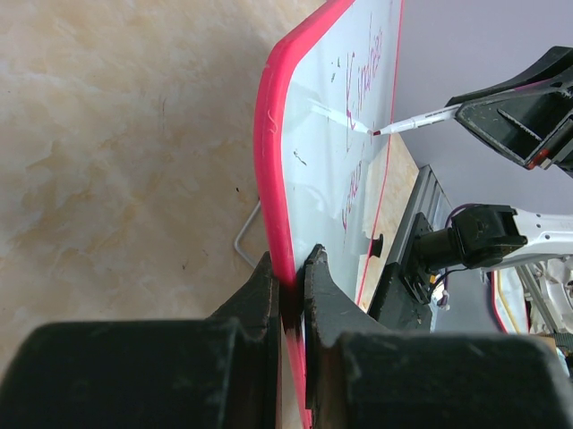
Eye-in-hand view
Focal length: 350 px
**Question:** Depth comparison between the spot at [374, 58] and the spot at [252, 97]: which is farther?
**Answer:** the spot at [252, 97]

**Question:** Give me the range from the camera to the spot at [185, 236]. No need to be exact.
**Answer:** 11 inches

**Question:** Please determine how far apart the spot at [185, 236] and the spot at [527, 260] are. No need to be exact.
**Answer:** 20 inches

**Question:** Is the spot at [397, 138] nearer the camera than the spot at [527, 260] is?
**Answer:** no

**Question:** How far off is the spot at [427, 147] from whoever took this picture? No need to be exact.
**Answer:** 32 inches

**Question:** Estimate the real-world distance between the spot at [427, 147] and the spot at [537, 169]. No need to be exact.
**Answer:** 9 inches

